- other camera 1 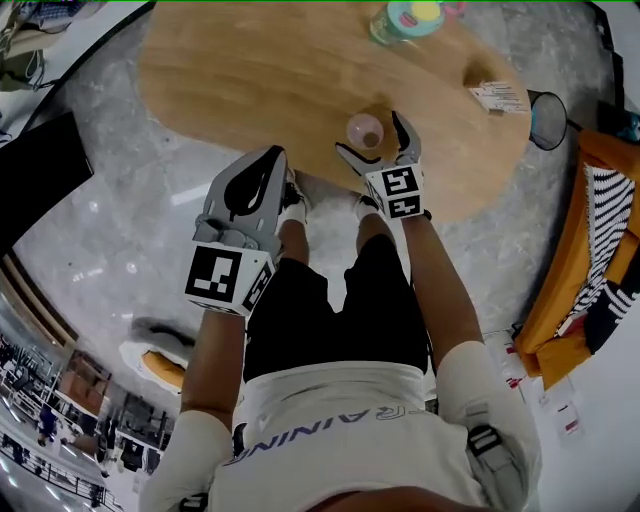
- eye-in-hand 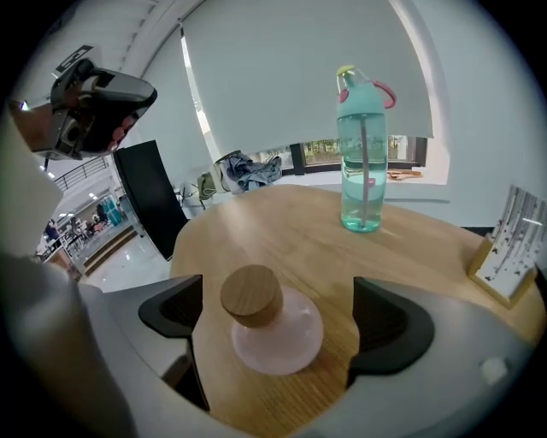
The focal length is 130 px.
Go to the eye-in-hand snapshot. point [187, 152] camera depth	123.4 centimetres
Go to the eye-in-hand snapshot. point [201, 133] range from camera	102.9 centimetres
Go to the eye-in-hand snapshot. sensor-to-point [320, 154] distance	96.1 centimetres
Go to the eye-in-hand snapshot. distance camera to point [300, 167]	93.3 centimetres
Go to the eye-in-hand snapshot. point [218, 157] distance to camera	114.6 centimetres
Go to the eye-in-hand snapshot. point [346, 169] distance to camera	18.8 centimetres
